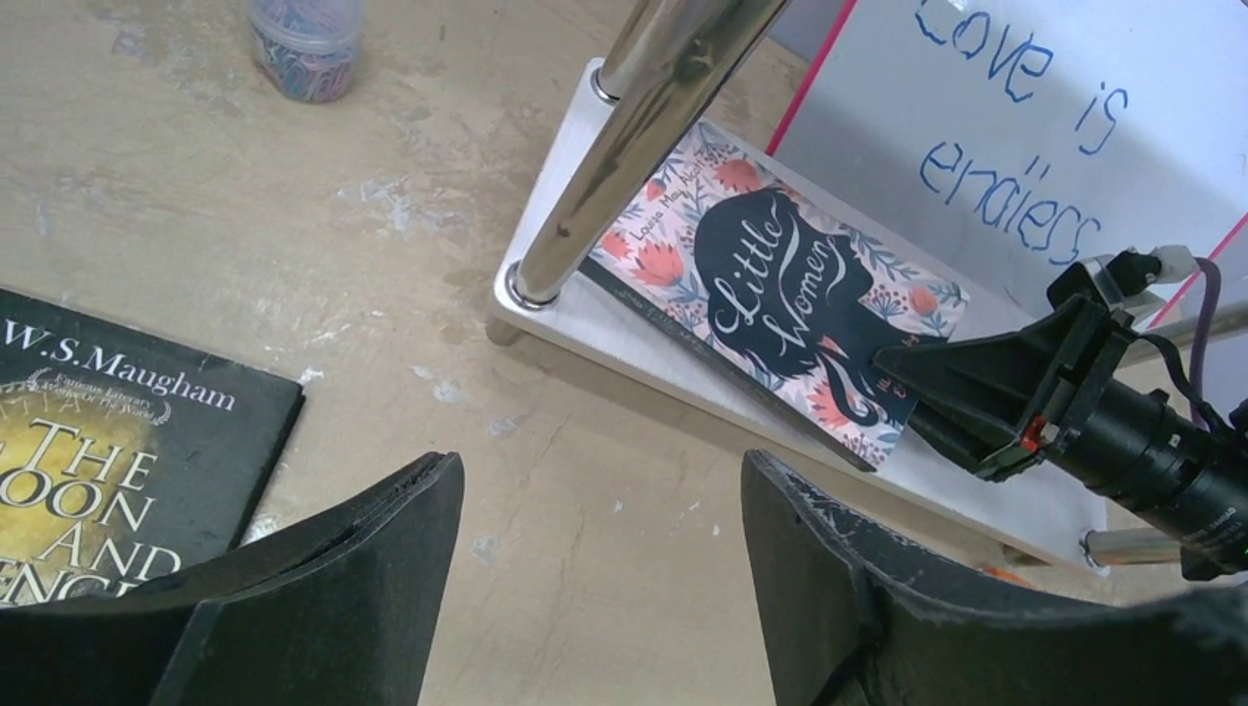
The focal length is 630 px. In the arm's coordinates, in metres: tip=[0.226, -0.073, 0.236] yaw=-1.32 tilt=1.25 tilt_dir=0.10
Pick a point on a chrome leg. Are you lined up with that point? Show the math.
Chrome leg: at (618, 147)
Where the gripper would land if lowered vertically: (442, 549)
Offset right in the picture ≈ 0.016 m
Offset up in the picture ≈ 0.122 m
Picture right, in the arm's axes = (cos(yaw), sin(yaw)) = (cos(-1.32), sin(-1.32)) = (0.248, -0.969)
Picture up, in the arm's axes = (-sin(yaw), cos(yaw)) = (0.969, 0.248)
Move = offset right × picture right + offset up × picture up = 0.016 × (0.248, -0.969) + 0.122 × (0.969, 0.248) = (0.122, 0.015) m
Goal = tip + move = (0.226, -0.073) + (0.122, 0.015) = (0.348, -0.058) m
Distance to move = √(0.122² + 0.015²) = 0.123 m
Lined up (within 0.02 m)? 0.123 ≥ 0.02, so no
